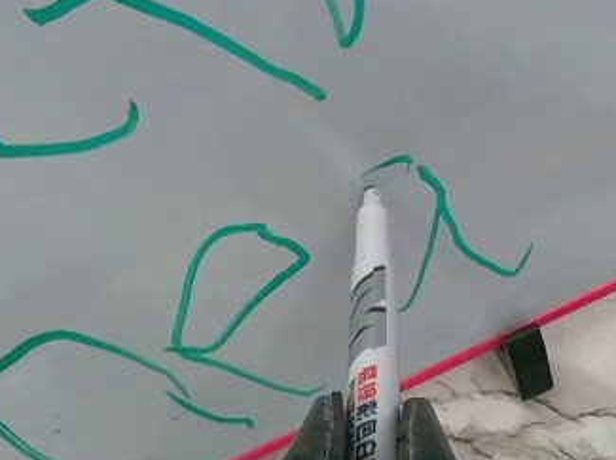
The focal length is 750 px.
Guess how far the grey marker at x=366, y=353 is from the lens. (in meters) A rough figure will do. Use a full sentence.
The camera is separated from the grey marker at x=366, y=353 by 0.15 m.
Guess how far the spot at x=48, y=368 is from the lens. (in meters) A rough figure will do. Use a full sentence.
The camera is separated from the spot at x=48, y=368 by 0.21 m.
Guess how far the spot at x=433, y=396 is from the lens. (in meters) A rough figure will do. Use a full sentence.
The camera is separated from the spot at x=433, y=396 by 0.27 m.
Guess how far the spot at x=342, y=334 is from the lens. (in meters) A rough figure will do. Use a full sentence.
The camera is separated from the spot at x=342, y=334 by 0.23 m.
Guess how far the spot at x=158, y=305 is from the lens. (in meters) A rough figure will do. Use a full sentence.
The camera is separated from the spot at x=158, y=305 by 0.20 m.
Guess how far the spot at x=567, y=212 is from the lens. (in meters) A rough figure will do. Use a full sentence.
The camera is separated from the spot at x=567, y=212 by 0.22 m.
